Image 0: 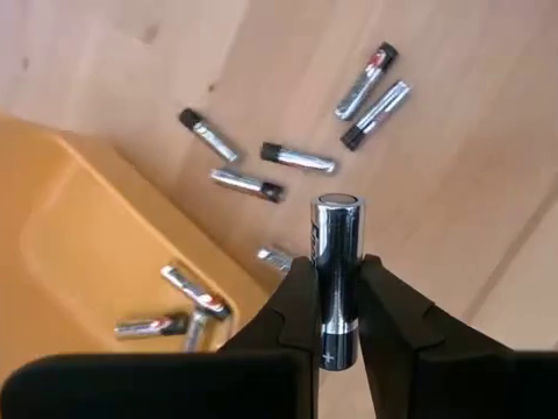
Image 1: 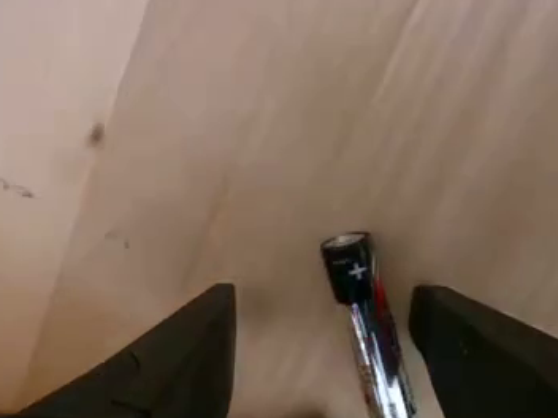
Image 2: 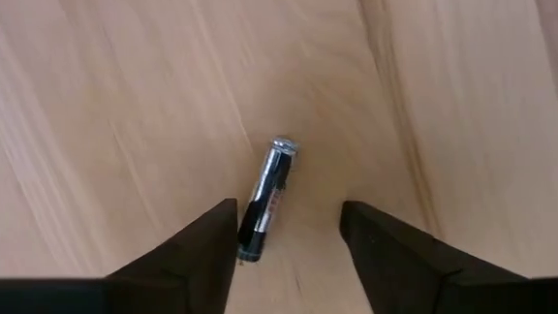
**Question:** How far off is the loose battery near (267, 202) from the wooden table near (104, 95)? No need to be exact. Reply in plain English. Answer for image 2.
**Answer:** I get 0.07 m.

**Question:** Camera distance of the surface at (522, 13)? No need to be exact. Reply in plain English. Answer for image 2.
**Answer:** That's 0.09 m.

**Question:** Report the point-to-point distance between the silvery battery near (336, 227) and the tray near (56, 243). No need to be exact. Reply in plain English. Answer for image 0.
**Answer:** ~0.24 m

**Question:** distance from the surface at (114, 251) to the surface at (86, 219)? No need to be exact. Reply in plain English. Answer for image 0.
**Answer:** 0.03 m

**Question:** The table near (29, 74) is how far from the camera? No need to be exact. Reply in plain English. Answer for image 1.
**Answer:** About 0.10 m.

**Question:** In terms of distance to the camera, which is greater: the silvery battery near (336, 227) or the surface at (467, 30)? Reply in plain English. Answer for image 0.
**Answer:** Farther: the surface at (467, 30)

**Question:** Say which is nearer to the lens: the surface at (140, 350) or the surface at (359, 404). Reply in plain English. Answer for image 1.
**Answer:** The surface at (140, 350), it seems.

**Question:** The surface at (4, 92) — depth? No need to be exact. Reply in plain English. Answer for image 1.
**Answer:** Close to 0.10 m.

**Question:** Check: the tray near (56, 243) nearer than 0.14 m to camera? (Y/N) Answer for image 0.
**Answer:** N

